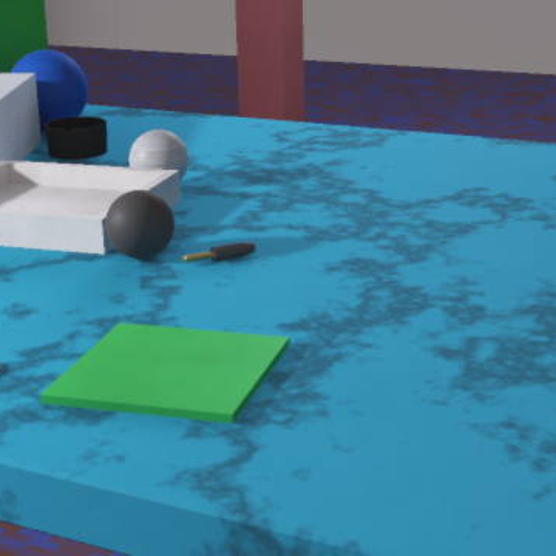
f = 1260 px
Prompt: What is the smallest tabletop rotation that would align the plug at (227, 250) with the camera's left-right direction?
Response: 26°

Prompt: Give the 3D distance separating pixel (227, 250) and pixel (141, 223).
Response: 5 cm

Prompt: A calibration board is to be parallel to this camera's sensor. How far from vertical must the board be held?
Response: 19°

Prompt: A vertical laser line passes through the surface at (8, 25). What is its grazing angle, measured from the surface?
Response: 0°

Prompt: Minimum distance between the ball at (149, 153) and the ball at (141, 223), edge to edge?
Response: 11 cm

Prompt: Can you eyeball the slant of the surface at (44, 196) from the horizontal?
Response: 0°

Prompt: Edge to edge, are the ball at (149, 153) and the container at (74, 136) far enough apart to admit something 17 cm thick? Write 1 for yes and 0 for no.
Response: 0

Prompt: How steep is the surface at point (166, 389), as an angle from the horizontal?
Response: 0°

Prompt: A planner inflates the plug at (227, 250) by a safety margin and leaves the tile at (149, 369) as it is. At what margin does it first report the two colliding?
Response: 10 cm

